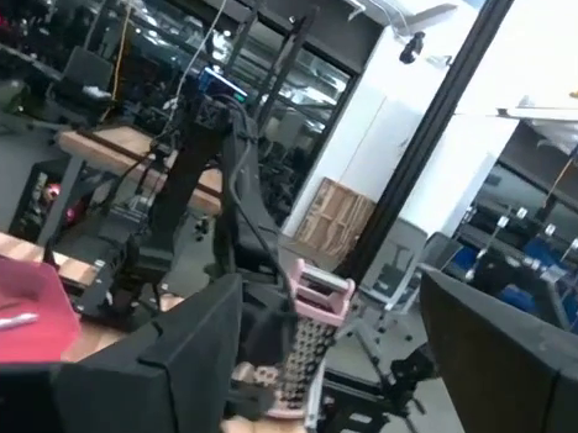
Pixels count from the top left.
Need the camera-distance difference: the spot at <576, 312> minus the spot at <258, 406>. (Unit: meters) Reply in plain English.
By about 4.36 metres.
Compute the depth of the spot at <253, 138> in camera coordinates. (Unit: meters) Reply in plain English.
I'd say 0.58 metres.
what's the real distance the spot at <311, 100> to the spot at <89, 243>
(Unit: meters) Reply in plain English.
3.19 metres or so.
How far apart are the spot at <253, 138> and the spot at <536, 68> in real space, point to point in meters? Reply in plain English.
3.61 metres
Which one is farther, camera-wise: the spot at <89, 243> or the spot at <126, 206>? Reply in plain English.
That would be the spot at <126, 206>.
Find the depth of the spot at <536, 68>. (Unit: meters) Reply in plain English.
It's 3.28 metres away.
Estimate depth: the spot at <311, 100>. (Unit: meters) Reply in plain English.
4.78 metres from the camera.
